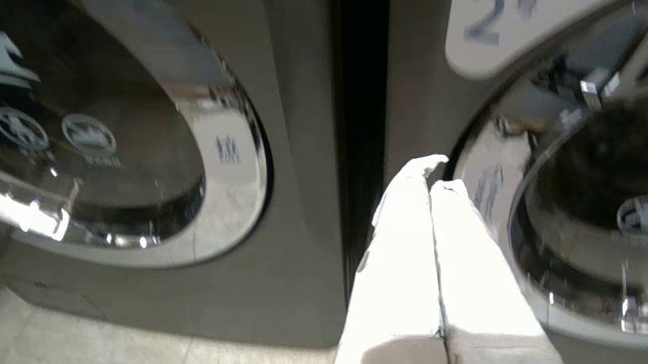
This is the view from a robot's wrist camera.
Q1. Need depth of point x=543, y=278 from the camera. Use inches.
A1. 23.7 in

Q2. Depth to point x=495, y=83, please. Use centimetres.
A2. 38.3 cm

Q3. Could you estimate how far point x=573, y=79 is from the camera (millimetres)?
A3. 372 mm

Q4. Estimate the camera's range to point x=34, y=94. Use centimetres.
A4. 50.6 cm

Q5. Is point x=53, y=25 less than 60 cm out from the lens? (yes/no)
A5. yes

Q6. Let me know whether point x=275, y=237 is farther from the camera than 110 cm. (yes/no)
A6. no

